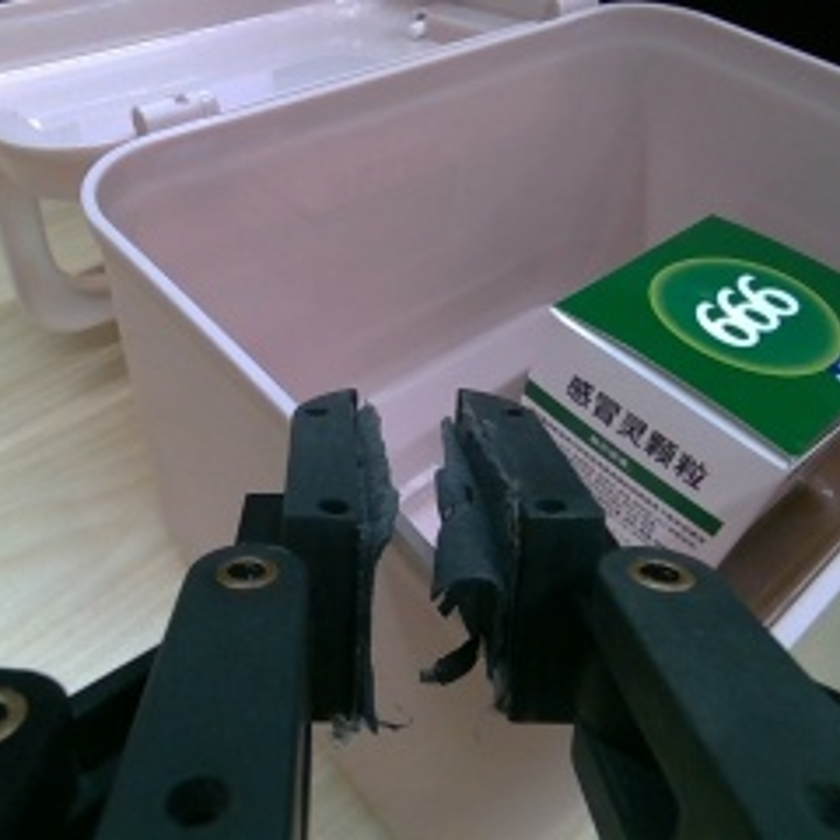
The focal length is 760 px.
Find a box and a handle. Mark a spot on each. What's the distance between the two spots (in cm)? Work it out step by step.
Box: at (715, 355), depth ~ 20.5 cm
Handle: at (68, 299), depth ~ 27.5 cm
Gap in the image plane ~ 20.2 cm
Depth gap = 27.5 - 20.5 = 7.0 cm
Total distance = sqrt(gap in the image plane**2 + depth gap**2) = sqrt(20.2**2 + 7.0**2) = 21.4 cm
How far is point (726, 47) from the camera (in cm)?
24.2
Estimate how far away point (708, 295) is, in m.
0.223
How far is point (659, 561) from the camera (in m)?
0.073
